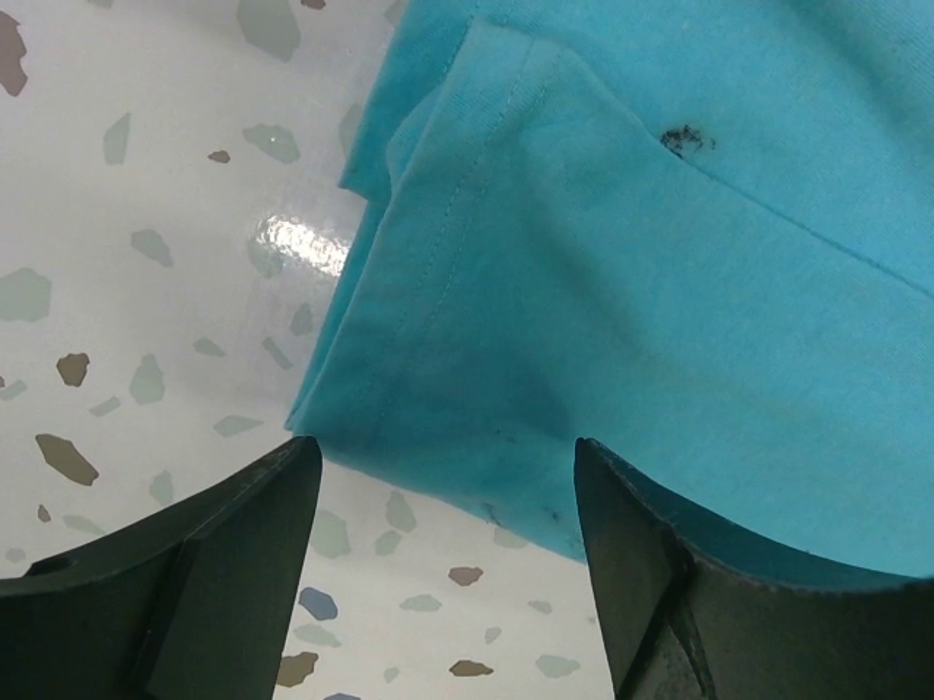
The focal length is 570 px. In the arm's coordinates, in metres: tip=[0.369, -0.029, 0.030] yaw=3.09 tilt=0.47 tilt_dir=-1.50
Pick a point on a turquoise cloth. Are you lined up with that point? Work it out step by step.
Turquoise cloth: at (647, 236)
Where the gripper would land: (446, 439)
Error right in the image ≈ 0.046 m
Error up in the image ≈ 0.055 m
Image right, in the arm's axes = (cos(yaw), sin(yaw)) = (cos(3.09), sin(3.09)) = (-0.999, 0.052)
Image up, in the arm's axes = (-sin(yaw), cos(yaw)) = (-0.052, -0.999)
Move = error right × image right + error up × image up = 0.046 × (-0.999, 0.052) + 0.055 × (-0.052, -0.999) = (-0.049, -0.053) m
Goal = tip + move = (0.369, -0.029) + (-0.049, -0.053) = (0.320, -0.082) m
Length of the move = √((-0.049)² + (-0.053)²) = 0.072 m
Lined up (within 0.02 m)? 0.072 ≥ 0.02, so no
